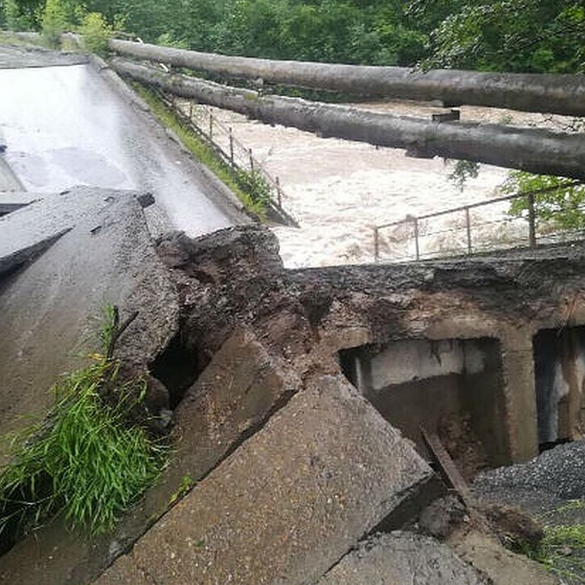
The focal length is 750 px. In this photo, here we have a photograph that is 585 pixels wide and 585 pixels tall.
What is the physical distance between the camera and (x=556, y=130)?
6525 mm

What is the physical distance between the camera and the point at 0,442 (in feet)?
10.1

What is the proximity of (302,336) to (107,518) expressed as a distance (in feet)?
4.23

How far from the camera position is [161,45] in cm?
1996

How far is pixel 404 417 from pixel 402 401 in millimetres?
110

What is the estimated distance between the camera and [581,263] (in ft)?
14.8

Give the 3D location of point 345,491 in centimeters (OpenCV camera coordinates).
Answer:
(19, 70, 267)

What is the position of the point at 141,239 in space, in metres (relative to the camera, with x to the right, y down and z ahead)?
(-0.82, -0.29, 4.12)

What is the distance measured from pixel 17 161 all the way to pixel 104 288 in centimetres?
968

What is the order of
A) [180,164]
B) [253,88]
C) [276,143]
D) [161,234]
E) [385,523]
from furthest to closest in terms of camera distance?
[276,143], [180,164], [253,88], [161,234], [385,523]

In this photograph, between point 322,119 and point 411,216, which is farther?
point 411,216

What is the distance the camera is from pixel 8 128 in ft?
46.7

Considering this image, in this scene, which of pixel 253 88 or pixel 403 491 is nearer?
pixel 403 491

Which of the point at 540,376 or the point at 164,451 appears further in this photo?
the point at 540,376

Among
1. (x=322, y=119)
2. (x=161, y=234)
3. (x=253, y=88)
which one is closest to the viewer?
(x=161, y=234)

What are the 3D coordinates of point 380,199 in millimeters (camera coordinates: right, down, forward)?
(1798, -1915, 15440)

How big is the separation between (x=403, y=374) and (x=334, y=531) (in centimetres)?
211

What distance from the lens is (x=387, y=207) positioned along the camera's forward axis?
587 inches

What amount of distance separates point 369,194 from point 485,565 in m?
13.5

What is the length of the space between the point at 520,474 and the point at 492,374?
80 cm

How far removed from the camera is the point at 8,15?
89.1 feet

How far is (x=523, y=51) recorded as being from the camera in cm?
937

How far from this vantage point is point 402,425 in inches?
183
